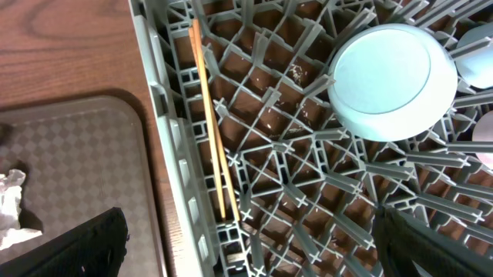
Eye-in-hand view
<question>Would a move to the left bring the gripper in line with the white tissue? True or false?</question>
<answer>true</answer>
<question>From the fingertips, how far forward (along the gripper axis) is the white tissue? Say it as you would aloud.</question>
<answer>fifteen centimetres</answer>
<question>My hand camera: how far up or down to the white tissue from my aim? Say it as you would aloud.</question>
<answer>sixteen centimetres down</answer>
